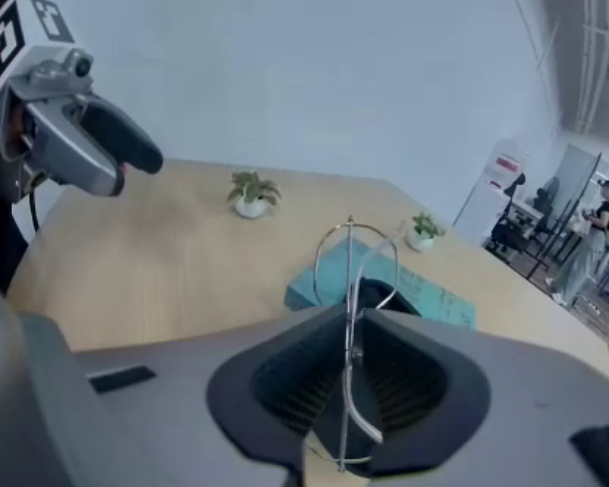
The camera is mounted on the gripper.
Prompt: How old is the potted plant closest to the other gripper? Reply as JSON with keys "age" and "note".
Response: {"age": null, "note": "can't tell the plant's age from a photo"}

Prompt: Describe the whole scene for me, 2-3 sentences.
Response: The camera looks past a grey and black gripper at a light wooden table against a pale wall, with a metal wire-like object with rings in front of the jaws. On the table are a teal item with writing on it and two small plants in white pots, and a second gripper reaches in at the upper left. On the right the room opens into a workspace with chairs, desks and a person standing.

Prompt: Compute the depth of the point @ <438, 302> in camera coordinates. Report lengths in millimeters.
Response: 302

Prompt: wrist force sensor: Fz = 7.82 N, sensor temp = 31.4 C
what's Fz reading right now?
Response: 7.82 N

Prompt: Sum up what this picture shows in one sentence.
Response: A wrist-camera view of a gripper holding a thin metal wire-like object with rings over a light wood table, with a teal item, two small potted plants and another gripper in view.

